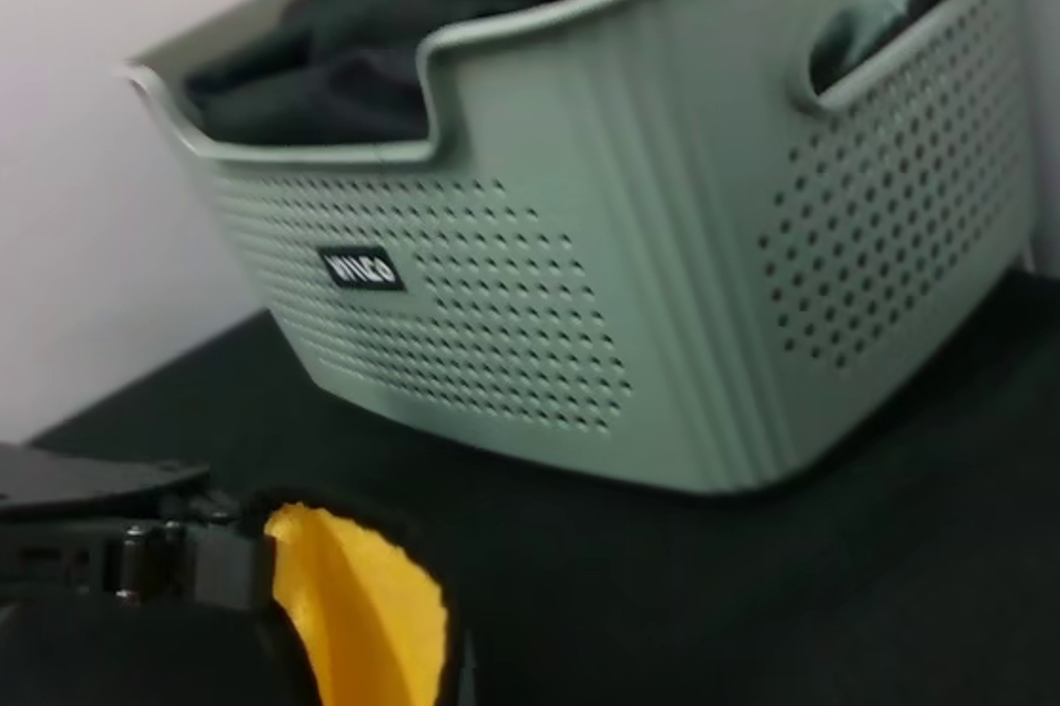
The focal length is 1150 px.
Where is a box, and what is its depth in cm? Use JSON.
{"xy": [618, 224], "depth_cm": 37.7}
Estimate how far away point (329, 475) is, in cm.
57.0
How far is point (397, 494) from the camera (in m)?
0.532
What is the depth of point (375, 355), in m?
0.532
